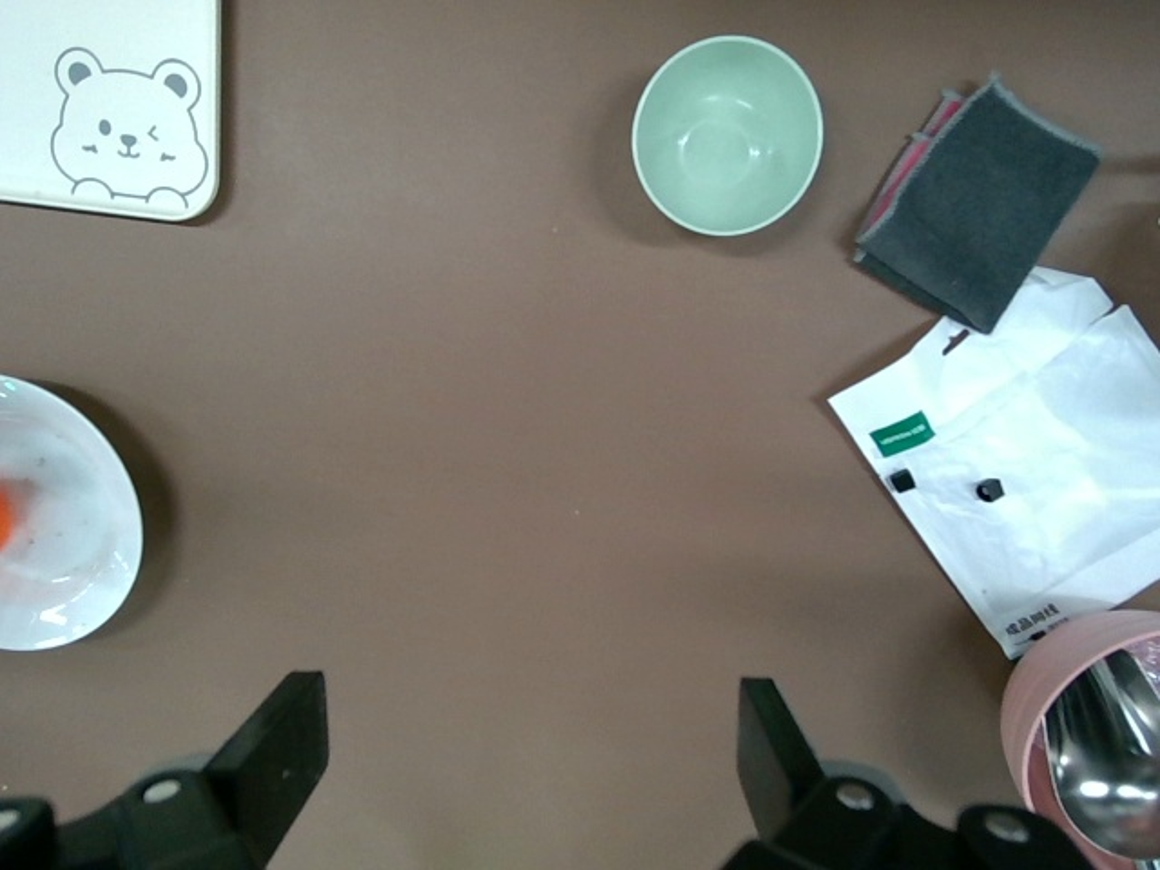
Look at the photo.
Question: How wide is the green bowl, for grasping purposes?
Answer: About 0.12 m across.

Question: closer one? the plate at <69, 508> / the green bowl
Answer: the green bowl

